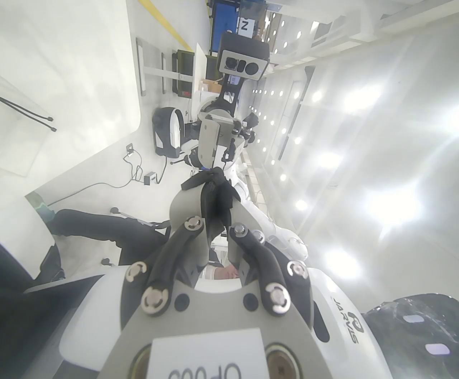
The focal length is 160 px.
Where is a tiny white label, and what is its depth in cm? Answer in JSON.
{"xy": [233, 354], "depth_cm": 4.7}
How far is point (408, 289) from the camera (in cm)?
260.4
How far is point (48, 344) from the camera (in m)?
0.448
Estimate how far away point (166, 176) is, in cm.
301.0
